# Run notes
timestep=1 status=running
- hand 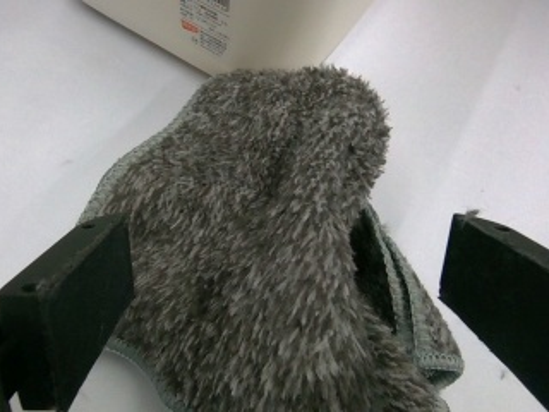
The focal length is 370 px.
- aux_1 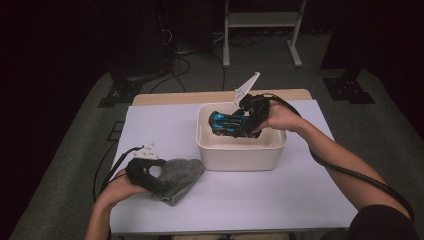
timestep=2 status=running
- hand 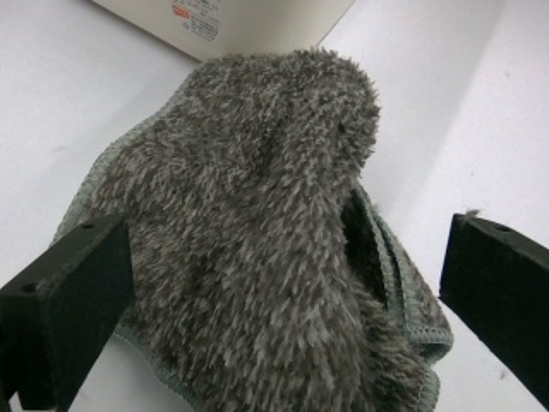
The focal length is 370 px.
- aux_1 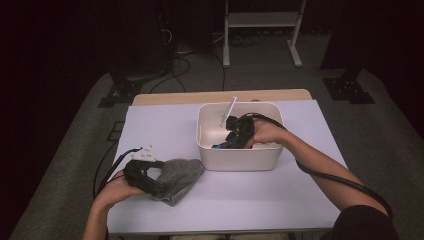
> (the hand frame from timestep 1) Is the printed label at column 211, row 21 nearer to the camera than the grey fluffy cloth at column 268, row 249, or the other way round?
grey fluffy cloth
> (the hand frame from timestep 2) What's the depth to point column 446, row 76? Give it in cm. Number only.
24.6
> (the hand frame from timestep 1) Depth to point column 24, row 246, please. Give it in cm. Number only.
15.6
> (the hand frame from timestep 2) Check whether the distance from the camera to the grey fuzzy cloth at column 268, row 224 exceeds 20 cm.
No.
